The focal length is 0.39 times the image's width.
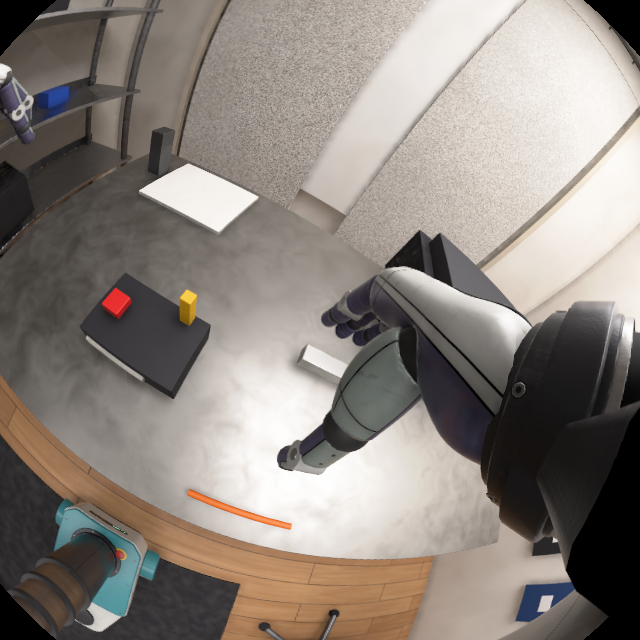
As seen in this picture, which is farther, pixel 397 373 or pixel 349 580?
pixel 349 580

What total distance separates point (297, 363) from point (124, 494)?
3.273 ft

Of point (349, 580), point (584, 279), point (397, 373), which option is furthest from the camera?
point (584, 279)

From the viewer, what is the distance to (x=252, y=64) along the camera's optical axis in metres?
0.70

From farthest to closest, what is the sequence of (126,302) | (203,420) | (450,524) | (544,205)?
(544,205) > (450,524) > (203,420) > (126,302)

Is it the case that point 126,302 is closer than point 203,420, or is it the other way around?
point 126,302

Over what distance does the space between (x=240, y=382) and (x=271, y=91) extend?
126.0cm

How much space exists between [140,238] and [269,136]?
948mm

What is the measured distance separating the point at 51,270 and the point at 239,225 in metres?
0.48

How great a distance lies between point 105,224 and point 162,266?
0.702 ft

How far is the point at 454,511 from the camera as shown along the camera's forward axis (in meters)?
0.45

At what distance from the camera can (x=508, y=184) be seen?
84.1 cm

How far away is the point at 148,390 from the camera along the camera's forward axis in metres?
0.32

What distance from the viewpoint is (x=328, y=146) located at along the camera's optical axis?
1.02 metres

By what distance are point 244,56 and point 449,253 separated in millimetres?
1289

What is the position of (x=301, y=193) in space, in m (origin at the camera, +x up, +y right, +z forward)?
(0.730, -0.107, 1.313)

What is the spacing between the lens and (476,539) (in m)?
0.42

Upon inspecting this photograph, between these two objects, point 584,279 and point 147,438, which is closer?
point 147,438

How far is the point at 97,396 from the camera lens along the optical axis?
10.59 inches

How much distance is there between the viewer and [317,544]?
306 mm

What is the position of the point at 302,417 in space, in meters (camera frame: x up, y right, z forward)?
(-0.175, -0.031, 0.425)

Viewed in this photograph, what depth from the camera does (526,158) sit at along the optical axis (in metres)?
0.71

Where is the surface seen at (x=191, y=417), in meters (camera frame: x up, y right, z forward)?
(-0.153, -0.202, 0.337)
